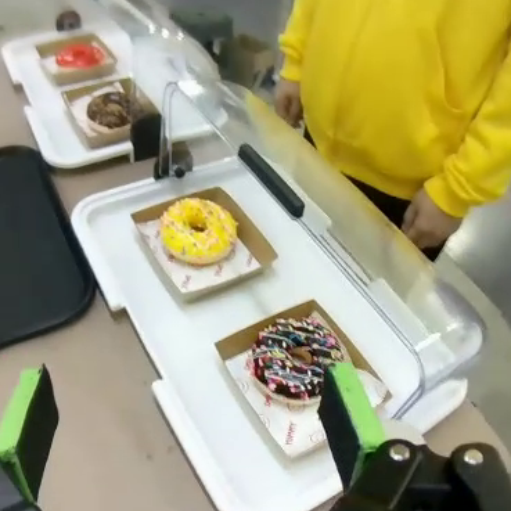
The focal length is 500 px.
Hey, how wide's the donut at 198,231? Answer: The donut at 198,231 is roughly 9.0 centimeters across.
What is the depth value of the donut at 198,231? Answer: From the viewpoint of this photo, the donut at 198,231 is 61.4 centimeters away.
